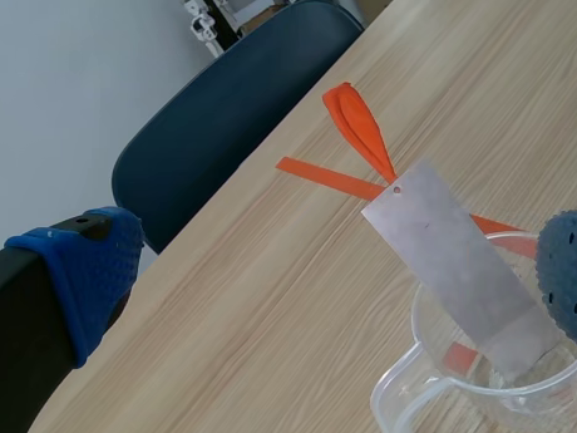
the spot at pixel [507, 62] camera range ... 509 millimetres.
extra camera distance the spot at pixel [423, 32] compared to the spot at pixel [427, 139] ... 137 millimetres.
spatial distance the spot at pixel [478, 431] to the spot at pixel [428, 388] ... 86 millimetres.
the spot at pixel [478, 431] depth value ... 294 millimetres.
